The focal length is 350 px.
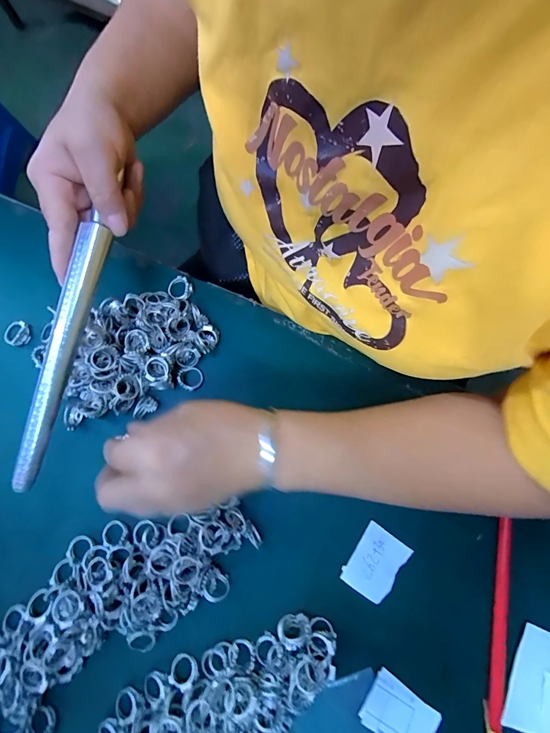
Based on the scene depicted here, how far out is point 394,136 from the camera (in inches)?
5.68

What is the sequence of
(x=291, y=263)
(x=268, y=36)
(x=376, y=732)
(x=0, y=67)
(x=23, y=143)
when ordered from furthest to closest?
(x=0, y=67) > (x=23, y=143) > (x=376, y=732) > (x=291, y=263) > (x=268, y=36)

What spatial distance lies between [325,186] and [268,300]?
16.4 cm

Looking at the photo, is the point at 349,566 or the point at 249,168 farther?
the point at 349,566

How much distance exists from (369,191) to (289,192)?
58mm

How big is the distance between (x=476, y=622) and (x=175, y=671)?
0.793 feet

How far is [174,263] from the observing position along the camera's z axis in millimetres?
400

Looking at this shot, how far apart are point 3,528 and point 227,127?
0.367m

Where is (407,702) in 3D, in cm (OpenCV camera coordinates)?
(10.2, 25.8, 27.3)

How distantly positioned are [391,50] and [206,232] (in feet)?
1.025

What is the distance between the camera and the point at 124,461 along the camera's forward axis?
227 mm

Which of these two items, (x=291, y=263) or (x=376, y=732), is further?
(x=376, y=732)

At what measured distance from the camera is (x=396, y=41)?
125 millimetres

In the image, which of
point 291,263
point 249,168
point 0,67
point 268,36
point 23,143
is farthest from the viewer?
point 0,67

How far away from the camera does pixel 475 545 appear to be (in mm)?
298

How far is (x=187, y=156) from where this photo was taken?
395 millimetres

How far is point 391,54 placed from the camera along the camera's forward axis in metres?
0.129

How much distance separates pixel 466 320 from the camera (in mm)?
166

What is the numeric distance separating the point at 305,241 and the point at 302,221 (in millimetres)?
14

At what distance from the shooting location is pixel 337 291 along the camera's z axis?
222 mm

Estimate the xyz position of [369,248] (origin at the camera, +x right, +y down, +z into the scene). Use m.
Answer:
(0.053, -0.067, 0.194)

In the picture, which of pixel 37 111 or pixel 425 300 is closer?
pixel 425 300

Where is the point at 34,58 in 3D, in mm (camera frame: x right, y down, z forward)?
(-796, -1025, 1114)
